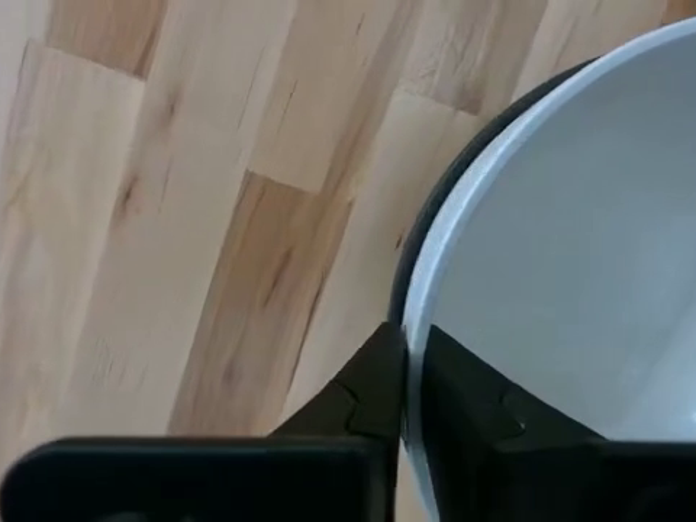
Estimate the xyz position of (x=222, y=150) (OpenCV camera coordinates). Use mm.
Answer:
(-48, -43, 184)

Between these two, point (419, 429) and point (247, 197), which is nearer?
point (419, 429)

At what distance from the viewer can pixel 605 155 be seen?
11.5cm

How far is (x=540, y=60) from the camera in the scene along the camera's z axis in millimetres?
178

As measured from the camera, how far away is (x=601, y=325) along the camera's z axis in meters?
0.136

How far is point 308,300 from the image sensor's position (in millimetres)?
195

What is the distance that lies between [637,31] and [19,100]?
0.237m

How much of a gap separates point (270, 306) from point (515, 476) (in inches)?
5.99

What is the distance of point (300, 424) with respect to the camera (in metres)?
0.063

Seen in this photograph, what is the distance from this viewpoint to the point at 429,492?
90 millimetres

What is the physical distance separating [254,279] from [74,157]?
82 millimetres

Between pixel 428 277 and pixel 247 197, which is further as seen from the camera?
pixel 247 197

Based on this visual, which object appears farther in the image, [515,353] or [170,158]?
[170,158]

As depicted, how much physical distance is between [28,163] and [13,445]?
120mm

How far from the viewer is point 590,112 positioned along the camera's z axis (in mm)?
107

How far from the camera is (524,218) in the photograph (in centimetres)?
11.7

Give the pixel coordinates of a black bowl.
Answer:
(431, 199)

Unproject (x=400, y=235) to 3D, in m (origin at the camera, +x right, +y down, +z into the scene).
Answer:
(0.022, -0.010, 0.190)
